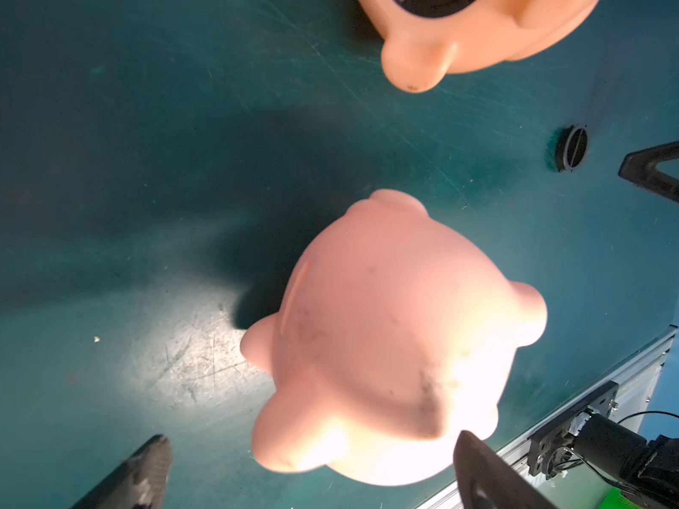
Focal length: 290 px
How far off is the piggy bank near (x=398, y=328) from whoever took this picture? No need to be exact. Answer in a sentence.

The piggy bank near (x=398, y=328) sits about 9 cm away.

How do I reposition the tool tip sideways and up or down so it's aimed at the piggy bank near (x=398, y=328)? No need to be exact. Answer in a sentence.

You'd go 3 cm right and 3 cm up.

